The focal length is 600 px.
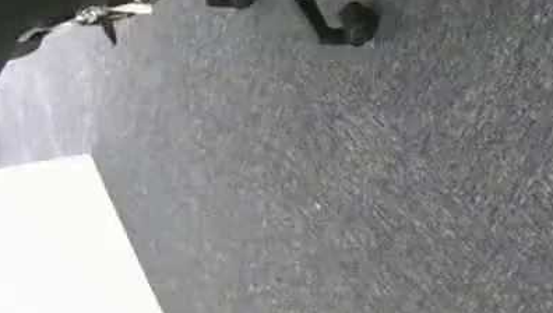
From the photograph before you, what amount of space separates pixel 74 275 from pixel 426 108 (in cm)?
161.1

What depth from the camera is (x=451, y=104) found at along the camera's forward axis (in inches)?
28.89

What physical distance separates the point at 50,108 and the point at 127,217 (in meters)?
0.773

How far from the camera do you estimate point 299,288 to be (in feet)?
3.829

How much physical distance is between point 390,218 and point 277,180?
317mm

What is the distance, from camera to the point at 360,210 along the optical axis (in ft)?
3.119

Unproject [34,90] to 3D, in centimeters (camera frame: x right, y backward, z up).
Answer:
(-98.4, -272.0, 27.7)

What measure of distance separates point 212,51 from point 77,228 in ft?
3.842

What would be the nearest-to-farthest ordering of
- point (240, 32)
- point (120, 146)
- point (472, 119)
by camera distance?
point (472, 119), point (240, 32), point (120, 146)

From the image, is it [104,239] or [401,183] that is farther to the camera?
[104,239]

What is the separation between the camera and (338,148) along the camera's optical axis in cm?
96.6

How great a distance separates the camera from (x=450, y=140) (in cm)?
75.1

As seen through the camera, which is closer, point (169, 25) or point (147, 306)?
point (169, 25)

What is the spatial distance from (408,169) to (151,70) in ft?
3.011

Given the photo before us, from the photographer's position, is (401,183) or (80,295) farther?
(80,295)

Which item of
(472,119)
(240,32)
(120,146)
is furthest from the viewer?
(120,146)

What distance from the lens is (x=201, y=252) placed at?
5.057 feet

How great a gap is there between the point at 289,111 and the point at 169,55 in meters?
0.493

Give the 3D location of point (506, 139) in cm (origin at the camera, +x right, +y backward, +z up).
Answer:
(27.0, -67.0, 2.1)

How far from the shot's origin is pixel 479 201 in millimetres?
727

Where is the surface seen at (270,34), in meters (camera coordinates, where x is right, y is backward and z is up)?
(-0.007, -1.069, 0.214)

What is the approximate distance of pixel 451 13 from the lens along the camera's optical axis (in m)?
0.702

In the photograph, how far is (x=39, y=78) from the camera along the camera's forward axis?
2575 mm
